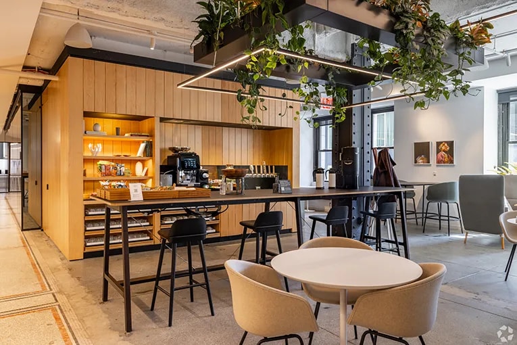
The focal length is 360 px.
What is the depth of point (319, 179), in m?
5.039
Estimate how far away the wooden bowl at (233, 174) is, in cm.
385.5
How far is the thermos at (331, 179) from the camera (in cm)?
527.0
